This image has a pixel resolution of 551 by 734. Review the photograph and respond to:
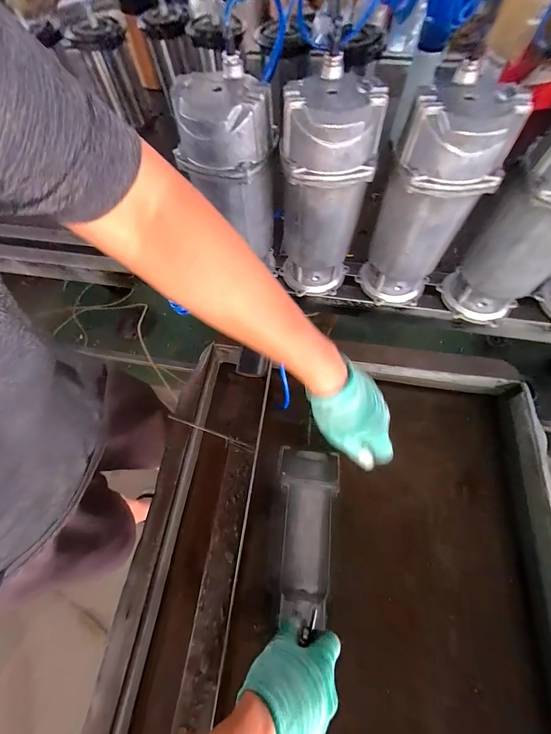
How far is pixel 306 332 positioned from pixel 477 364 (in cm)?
38.1

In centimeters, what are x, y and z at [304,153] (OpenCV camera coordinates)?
(3.7, -26.8, 36.2)

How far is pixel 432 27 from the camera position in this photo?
576 millimetres

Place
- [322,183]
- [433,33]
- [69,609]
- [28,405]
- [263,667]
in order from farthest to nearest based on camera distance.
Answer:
1. [69,609]
2. [433,33]
3. [322,183]
4. [263,667]
5. [28,405]

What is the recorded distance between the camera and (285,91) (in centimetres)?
33.7

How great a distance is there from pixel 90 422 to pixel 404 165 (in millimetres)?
567

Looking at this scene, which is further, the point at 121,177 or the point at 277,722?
the point at 277,722

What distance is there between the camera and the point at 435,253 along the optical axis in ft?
1.49

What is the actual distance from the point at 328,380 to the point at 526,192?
1.168ft

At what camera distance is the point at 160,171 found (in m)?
0.23

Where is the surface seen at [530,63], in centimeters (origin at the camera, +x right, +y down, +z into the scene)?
(60.8, -72.4, 68.8)

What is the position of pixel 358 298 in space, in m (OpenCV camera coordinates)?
(0.165, -0.135, 0.572)

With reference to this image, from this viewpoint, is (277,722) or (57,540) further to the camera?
(57,540)

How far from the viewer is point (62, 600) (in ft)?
3.37

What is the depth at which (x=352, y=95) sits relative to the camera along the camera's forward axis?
34.2 cm

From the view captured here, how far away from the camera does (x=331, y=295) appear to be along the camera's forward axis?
577 millimetres

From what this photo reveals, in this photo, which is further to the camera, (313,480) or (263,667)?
(313,480)

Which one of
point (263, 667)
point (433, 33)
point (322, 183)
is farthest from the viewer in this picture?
point (433, 33)

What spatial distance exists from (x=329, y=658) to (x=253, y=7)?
3.334 feet

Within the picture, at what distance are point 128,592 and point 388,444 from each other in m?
0.40

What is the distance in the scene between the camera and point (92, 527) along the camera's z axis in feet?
1.64

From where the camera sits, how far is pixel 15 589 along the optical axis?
410mm

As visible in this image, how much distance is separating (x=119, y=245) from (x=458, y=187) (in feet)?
1.29
